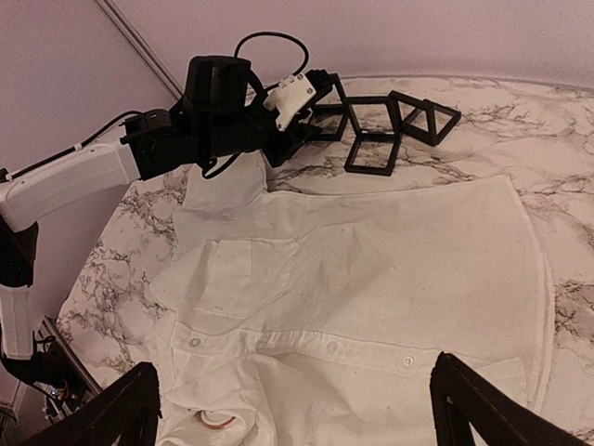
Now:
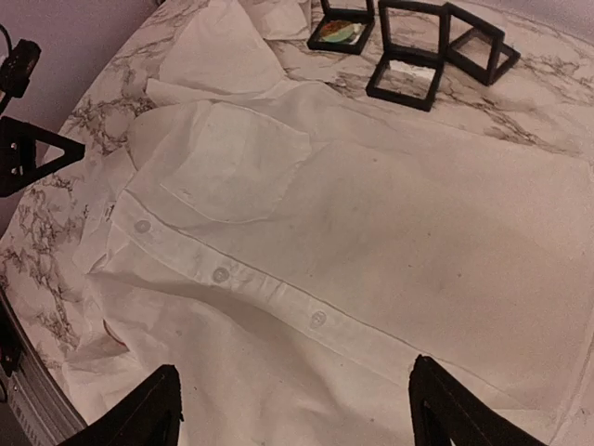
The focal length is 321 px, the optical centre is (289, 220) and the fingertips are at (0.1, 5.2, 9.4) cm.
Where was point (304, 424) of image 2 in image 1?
[337, 424]
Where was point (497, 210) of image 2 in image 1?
[441, 237]
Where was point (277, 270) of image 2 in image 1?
[297, 325]
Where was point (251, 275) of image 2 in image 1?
[281, 335]
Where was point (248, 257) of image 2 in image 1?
[276, 326]
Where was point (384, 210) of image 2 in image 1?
[361, 258]
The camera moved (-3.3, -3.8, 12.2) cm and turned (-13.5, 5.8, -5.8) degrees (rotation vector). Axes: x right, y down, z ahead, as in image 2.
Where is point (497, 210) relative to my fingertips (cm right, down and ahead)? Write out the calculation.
Match in image 1: (441, 237)
Lens distortion: too large to triangulate
Estimated depth: about 23.3 cm
Right of the camera: about 17.6 cm
Down from the camera: about -0.9 cm
From the fingertips = (right, down, depth) - fingertips = (17.6, -0.9, 23.3) - (0.1, 5.2, 9.4) = (17.5, -6.1, 13.9) cm
Between the fingers? no
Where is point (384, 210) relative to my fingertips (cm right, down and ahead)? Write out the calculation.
Match in image 1: (361, 258)
Lens distortion: small
Corrected for the turn = (361, 258) rotated by (13.5, -5.8, 5.8) degrees = (327, 187)
Disparity in x = 327 - 384 = -57 px
Pixels from centre = 327 - 289 = 38 px
Depth = (focal length * move right - pixels from centre * move ahead) / disparity = (321 * (-3.3) - 38 * 12.2) / (-57) = (-1059.3 - 463.6) / (-57) = -1522.9 / (-57) = 26.7 cm
Right of the camera: about 8.2 cm
Down from the camera: about -0.9 cm
From the fingertips = (right, down, depth) - fingertips = (8.2, -0.9, 26.7) - (0.1, 5.2, 9.4) = (8.1, -6.1, 17.3) cm
Between the fingers? no
